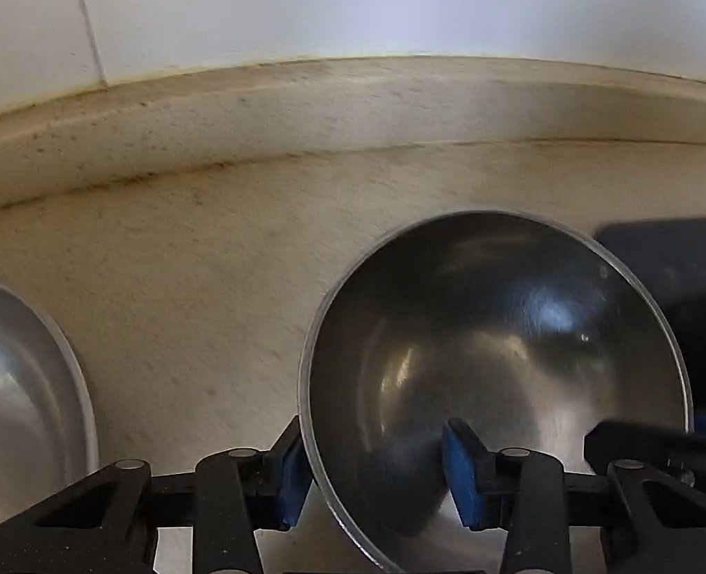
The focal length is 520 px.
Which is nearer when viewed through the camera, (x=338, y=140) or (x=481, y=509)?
(x=481, y=509)

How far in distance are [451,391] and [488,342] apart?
0.061 ft

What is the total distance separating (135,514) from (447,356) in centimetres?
9.8

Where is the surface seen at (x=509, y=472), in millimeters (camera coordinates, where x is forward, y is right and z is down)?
(102, 33, 40)

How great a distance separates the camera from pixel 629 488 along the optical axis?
0.264 feet

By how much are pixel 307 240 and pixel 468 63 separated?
0.101 metres

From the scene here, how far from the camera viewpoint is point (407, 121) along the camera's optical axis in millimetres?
216

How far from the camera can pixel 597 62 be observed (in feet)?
0.706

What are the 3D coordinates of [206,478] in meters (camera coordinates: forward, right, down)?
(0.092, -0.029, 0.036)

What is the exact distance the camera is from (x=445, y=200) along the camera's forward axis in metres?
0.214

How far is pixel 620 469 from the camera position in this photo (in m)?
0.089

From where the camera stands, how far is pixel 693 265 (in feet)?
0.680

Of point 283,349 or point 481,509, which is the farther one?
point 283,349

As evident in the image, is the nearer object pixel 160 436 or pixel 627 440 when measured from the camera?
pixel 627 440

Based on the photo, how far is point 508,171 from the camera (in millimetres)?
225

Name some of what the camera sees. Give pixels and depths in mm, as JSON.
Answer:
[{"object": "beige counter", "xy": [192, 283], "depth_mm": 184}, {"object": "low counter ledge", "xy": [386, 97], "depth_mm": 202}, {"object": "steel bowl", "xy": [497, 339], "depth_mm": 151}]

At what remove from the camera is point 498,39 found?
0.200 meters

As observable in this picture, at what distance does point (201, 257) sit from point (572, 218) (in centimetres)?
15.8
